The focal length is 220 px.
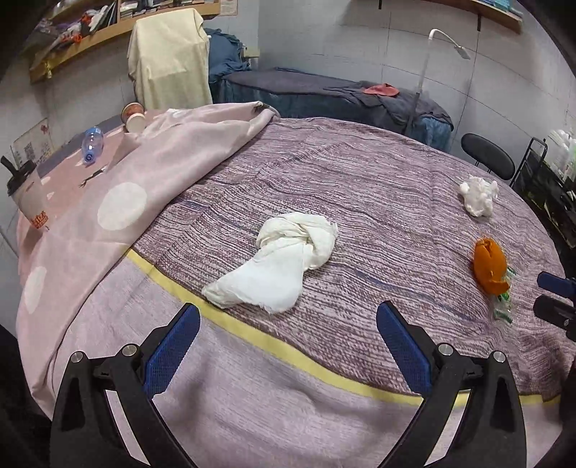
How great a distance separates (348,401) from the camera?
0.319ft

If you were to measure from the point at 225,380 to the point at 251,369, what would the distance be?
0.061 feet

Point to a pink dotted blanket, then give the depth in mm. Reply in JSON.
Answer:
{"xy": [119, 202], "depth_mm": 204}

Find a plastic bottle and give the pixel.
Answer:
[92,144]

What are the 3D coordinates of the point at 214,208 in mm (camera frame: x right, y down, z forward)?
(-83, -36, 235)

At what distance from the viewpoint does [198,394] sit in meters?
0.108

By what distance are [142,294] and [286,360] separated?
137 mm

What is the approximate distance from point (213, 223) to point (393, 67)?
151.6cm

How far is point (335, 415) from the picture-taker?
0.097 metres

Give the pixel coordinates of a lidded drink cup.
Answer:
[27,194]

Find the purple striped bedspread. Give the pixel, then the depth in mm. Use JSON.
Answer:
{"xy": [360, 180], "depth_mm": 280}

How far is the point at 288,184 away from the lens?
27.0cm

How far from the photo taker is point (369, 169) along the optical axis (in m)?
0.299

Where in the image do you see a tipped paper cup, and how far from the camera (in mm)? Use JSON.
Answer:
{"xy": [134, 117], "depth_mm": 449}

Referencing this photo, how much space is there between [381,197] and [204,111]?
430 millimetres

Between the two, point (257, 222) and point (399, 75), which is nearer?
point (257, 222)

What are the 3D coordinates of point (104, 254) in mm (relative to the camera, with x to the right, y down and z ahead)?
(-200, 14, 177)

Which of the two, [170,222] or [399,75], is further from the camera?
[399,75]

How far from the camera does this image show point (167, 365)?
6.8 cm

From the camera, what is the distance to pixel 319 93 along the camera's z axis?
752mm

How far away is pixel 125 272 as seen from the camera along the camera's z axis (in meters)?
0.177

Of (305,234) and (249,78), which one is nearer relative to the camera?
(305,234)

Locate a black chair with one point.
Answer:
(490, 158)
